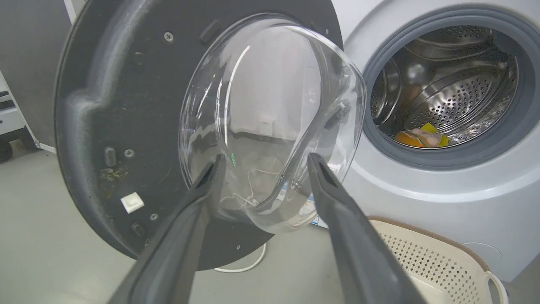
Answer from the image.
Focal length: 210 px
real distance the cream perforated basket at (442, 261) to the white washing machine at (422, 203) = 17.1 centimeters.
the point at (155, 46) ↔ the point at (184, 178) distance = 12.9 centimeters.
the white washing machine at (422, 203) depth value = 51.6 centimeters.
